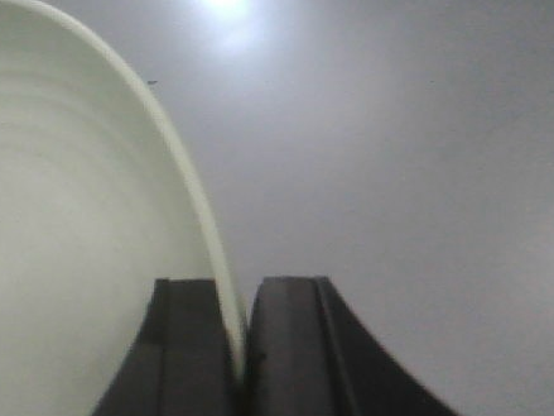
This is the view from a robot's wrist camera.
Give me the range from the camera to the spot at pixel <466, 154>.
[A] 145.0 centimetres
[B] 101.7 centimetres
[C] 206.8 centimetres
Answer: A
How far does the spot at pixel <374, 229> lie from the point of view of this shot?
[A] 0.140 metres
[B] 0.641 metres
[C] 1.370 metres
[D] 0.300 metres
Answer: C
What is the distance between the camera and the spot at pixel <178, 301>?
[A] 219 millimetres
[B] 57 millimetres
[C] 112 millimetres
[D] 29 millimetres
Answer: C
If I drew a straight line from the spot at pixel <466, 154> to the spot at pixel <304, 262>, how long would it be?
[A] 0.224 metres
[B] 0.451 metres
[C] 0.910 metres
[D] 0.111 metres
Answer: B
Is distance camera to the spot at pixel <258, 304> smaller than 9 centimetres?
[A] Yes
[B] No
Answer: B
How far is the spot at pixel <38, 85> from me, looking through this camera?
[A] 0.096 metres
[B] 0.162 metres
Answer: B
